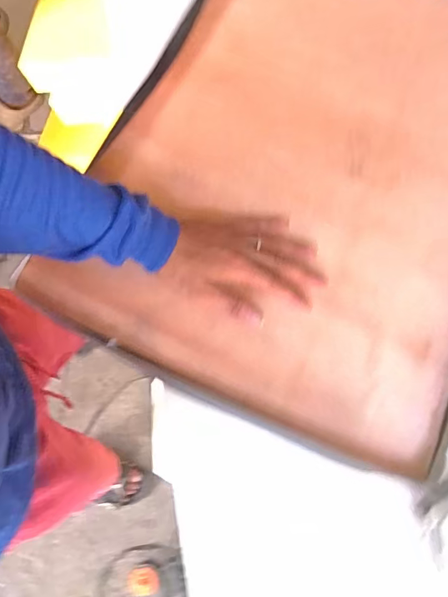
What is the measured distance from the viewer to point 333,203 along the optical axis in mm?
511

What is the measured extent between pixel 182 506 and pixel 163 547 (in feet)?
0.51

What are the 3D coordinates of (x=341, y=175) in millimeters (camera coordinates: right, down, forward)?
(134, -147, 520)

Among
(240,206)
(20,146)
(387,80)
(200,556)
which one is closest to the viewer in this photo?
(20,146)

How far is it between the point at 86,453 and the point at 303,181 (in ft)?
1.87

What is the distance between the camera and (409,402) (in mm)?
453

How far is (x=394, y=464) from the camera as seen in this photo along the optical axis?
428 mm

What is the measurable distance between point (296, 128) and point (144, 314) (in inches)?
11.71

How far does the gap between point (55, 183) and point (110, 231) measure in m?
0.07

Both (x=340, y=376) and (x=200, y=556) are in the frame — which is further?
(x=200, y=556)

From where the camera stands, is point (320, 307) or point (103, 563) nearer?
point (320, 307)

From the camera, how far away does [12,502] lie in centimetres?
46.4

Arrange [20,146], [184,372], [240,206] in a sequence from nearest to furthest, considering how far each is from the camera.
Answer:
[20,146], [184,372], [240,206]

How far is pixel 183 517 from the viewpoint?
1.21 metres

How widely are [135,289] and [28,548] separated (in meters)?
1.16

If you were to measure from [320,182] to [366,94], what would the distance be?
14.5cm

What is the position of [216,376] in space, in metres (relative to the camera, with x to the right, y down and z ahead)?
(-0.011, 0.076, 0.446)

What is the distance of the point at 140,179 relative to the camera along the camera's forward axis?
0.49 metres

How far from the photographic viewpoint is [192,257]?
0.42m

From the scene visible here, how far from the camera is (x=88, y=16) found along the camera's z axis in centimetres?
101.0

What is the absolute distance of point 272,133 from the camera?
532mm

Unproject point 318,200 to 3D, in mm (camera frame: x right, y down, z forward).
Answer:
(106, -116, 509)

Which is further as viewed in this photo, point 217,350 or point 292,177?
point 292,177
